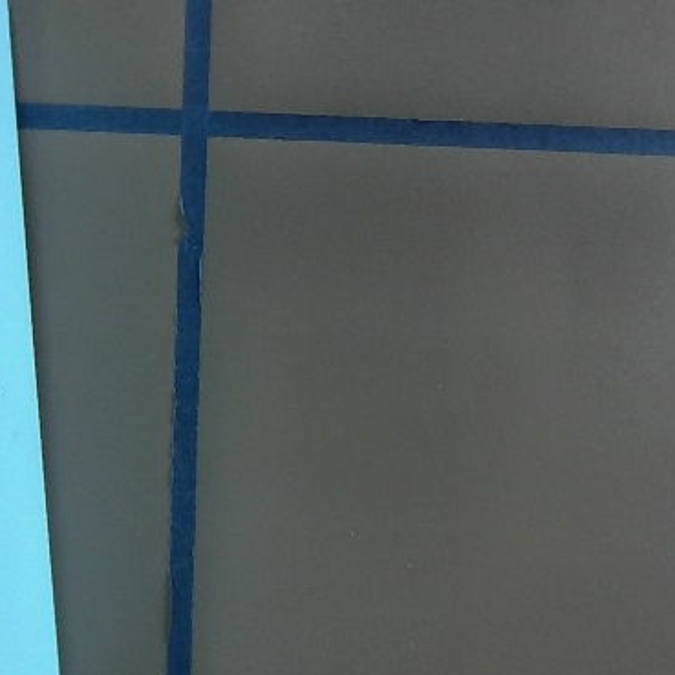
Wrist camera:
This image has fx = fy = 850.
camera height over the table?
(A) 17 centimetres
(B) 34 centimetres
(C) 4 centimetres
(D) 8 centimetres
(B) 34 centimetres
